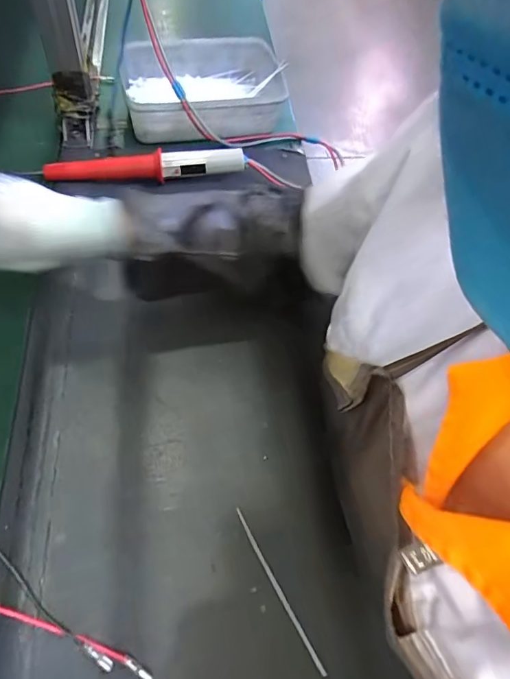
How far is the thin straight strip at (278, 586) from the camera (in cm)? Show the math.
Endpoints: (236, 510), (325, 678)
True size ~ 15.0 cm
Size in pixels = sqrt((325 - 236)**2 + (678 - 510)**2) = 190 px
Focal length ~ 430 px
Distance from the camera = focal length * true size / size in pixels = 430 * 15.0 / 190 = 33.9 cm
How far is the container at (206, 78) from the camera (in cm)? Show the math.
Endpoints: (125, 95), (285, 81)
True size ~ 23.3 cm
Size in pixels = sqrt((285 - 125)**2 + (95 - 81)**2) = 161 px
Distance from the camera = focal length * true size / size in pixels = 430 * 23.3 / 161 = 62.2 cm
